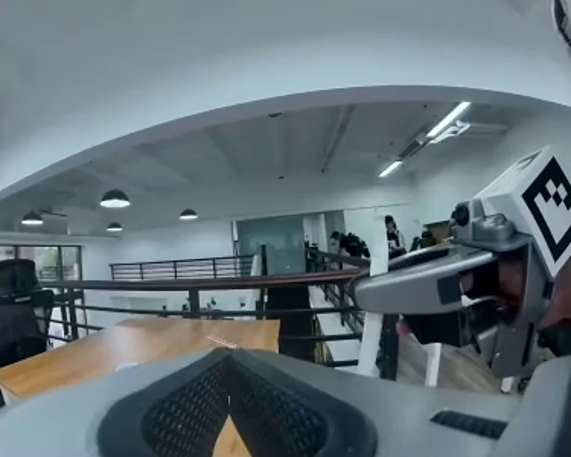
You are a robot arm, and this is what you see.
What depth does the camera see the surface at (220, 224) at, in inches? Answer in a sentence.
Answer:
The surface at (220, 224) appears at a camera distance of 274.0 inches.
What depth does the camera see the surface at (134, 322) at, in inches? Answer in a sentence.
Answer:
The surface at (134, 322) appears at a camera distance of 46.1 inches.
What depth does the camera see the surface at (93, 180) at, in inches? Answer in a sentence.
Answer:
The surface at (93, 180) appears at a camera distance of 187.5 inches.
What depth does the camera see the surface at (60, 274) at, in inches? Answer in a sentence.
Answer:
The surface at (60, 274) appears at a camera distance of 192.0 inches.
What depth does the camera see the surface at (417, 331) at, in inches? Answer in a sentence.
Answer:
The surface at (417, 331) appears at a camera distance of 7.8 inches.
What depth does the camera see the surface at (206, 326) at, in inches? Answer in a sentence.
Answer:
The surface at (206, 326) appears at a camera distance of 45.6 inches.
